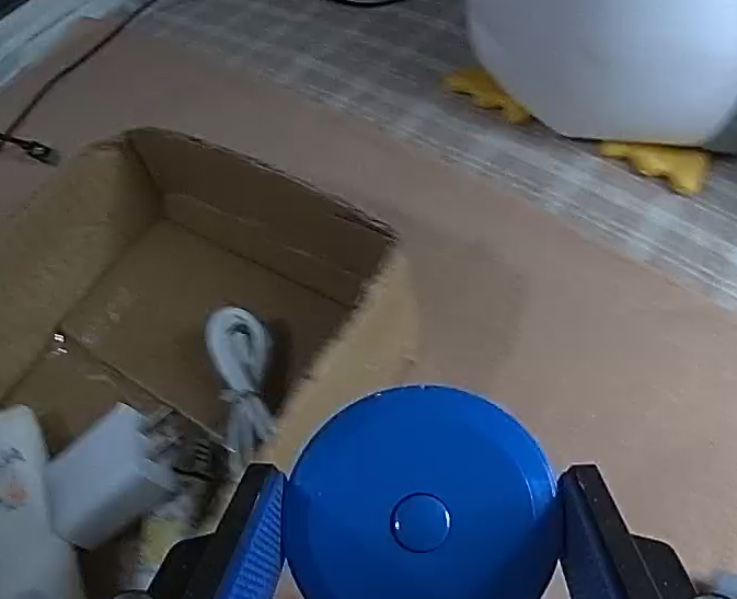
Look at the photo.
Tell which is farther away: the spot at (93, 81) or the spot at (298, 110).
Answer:
The spot at (93, 81).
Along the viewing direction, how far away is the spot at (211, 48)?
Answer:
44.8 cm.
The spot at (159, 434) or the spot at (475, 298), which one's closer?
Answer:
The spot at (159, 434).
How far away from the viewer does the spot at (355, 272) sit?
Answer:
26.7 cm.
Give me the direct distance from the spot at (93, 81) to the spot at (355, 272).
Answer:
30.9 cm.
If you stretched a string from the spot at (211, 48) straight to the spot at (298, 110), how long would it be?
Answer:
11.4 cm.
the depth at the spot at (265, 563)?
Answer:
10.0 cm.
